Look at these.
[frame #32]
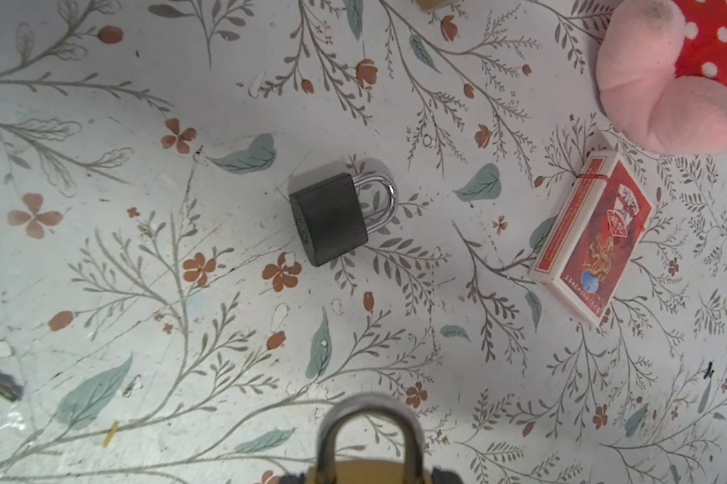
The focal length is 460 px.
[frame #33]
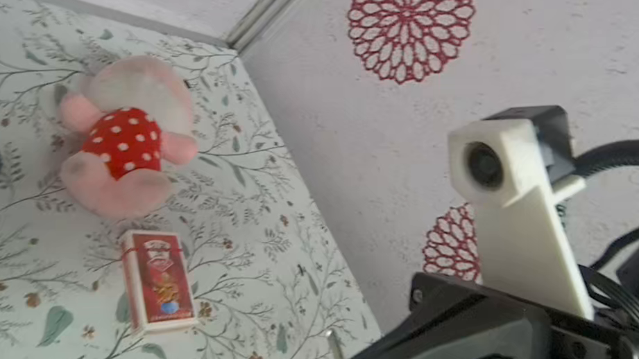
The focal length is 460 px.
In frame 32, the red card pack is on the right.
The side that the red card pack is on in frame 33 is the left.
